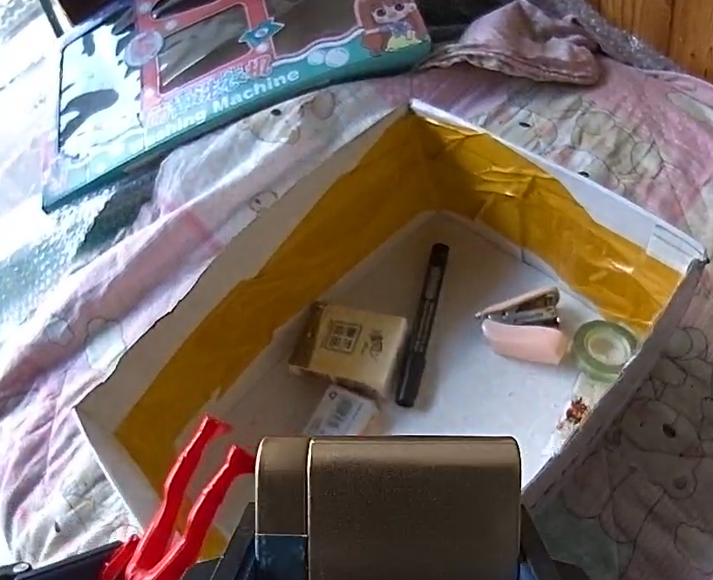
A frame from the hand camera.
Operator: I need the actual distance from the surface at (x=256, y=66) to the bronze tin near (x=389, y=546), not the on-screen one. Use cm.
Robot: 55.1
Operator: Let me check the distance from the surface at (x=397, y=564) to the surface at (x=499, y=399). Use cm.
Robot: 27.9
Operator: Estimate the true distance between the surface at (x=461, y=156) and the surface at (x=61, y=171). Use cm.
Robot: 48.5
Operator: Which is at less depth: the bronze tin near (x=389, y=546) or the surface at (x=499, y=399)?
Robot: bronze tin near (x=389, y=546)
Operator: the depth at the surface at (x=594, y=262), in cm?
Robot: 33.4
